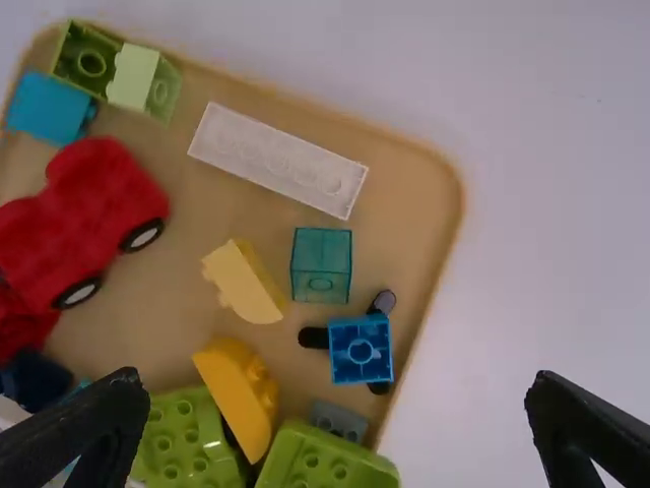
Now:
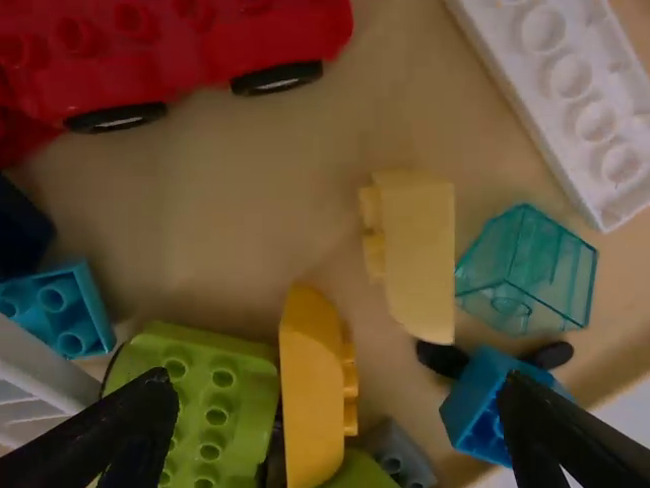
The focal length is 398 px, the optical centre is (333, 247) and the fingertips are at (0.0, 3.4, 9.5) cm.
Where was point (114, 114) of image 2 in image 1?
[74, 290]
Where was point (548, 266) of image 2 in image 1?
[321, 252]
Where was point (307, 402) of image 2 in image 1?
[229, 395]
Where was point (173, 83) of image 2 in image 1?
[93, 262]
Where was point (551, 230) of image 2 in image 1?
[318, 233]
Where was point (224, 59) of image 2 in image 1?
[110, 239]
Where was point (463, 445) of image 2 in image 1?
[337, 379]
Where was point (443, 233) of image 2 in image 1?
[243, 267]
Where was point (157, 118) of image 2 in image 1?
[101, 285]
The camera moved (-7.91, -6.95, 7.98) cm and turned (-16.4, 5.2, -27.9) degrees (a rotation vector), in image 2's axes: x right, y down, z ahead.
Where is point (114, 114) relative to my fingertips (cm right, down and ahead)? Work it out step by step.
Same point in image 1: (74, 290)
Lens distortion: small
Without the rotation = (74, 290) rotated by (16.4, -5.2, 27.9) degrees = (44, 25)
Shift in y = 25 - 114 = -89 px
Pixels from centre = 25 - 247 = -222 px
Depth = (focal length * move down - pixels from centre * move ahead) / shift = (398 * (-6.95) - (-222) * 7.98) / (-89) = (-2766.1 - (-1771.56)) / (-89) = -994.54 / (-89) = 11.2 cm
Right of the camera = (x - centre x) * depth / focal length = (114 - 333) * 11.2 / 398 = -6.2 cm
Down from the camera = (y - centre y) * depth / focal length = (114 - 247) * 11.2 / 398 = -3.7 cm
From the fingertips = (right, down, depth) - fingertips = (-6.2, -3.7, 11.2) - (0.0, 3.4, 9.5) = (-6.2, -7.1, 1.7) cm
Is that point where the fingertips would close? no
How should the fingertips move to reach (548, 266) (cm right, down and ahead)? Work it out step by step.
Same point in image 1: (321, 252)
Lens distortion: small
Without the rotation = (321, 252) rotated by (16.4, -5.2, 27.9) degrees = (312, 124)
Shift in x = 312 - 548 = -236 px
Pixels from centre = 312 - 333 = -21 px
Depth = (focal length * move right - pixels from centre * move ahead) / shift = (398 * (-7.91) - (-21) * 7.98) / (-236) = (-3148.18 - (-167.58)) / (-236) = -2980.6 / (-236) = 12.6 cm
Right of the camera = (x - centre x) * depth / focal length = (548 - 333) * 12.6 / 398 = 6.8 cm
Down from the camera = (y - centre y) * depth / focal length = (266 - 247) * 12.6 / 398 = 0.6 cm
From the fingertips = (right, down, depth) - fingertips = (6.8, 0.6, 12.6) - (0.0, 3.4, 9.5) = (6.8, -2.8, 3.1) cm
Is that point where the fingertips would close? no
